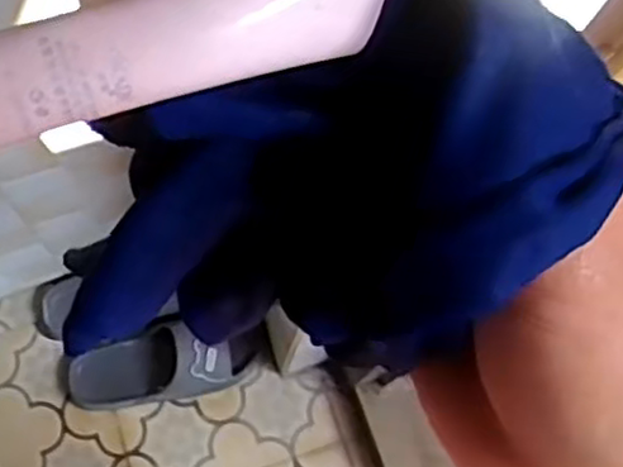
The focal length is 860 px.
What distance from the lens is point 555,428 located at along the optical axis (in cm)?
17.8

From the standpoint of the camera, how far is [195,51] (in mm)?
145

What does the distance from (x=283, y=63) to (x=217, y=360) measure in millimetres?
1063

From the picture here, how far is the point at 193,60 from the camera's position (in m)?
0.146

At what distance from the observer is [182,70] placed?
0.146 metres

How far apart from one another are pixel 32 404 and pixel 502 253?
1.159 meters

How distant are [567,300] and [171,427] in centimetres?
108.7

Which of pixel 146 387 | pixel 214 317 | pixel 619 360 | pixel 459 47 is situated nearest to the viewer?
pixel 459 47

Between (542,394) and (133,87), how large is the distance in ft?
0.325

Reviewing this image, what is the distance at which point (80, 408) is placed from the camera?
1.190 metres

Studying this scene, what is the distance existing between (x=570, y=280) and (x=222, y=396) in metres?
1.077

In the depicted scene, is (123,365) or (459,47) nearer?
(459,47)

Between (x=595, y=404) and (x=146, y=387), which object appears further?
(x=146, y=387)

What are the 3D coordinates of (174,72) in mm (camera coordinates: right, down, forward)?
(-23, -27, 145)

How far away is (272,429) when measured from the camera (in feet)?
3.915

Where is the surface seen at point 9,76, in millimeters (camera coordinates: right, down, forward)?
(-49, -25, 135)

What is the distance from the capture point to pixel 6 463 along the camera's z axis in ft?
3.857

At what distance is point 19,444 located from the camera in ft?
3.877

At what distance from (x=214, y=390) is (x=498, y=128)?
1.094 meters

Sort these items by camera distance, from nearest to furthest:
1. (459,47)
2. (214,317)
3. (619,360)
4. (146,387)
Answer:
(459,47) → (619,360) → (214,317) → (146,387)

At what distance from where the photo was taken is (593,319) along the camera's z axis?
16.8 cm

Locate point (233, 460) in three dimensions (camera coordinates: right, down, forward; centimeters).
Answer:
(-10.9, 31.3, 119.1)
